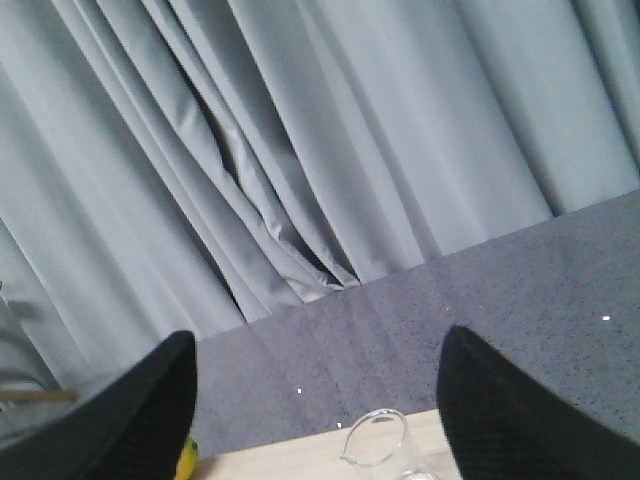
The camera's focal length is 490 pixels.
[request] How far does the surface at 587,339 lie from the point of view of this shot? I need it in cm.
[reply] 43 centimetres or so.
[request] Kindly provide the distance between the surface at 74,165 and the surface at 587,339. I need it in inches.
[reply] Somewhere around 31 inches.
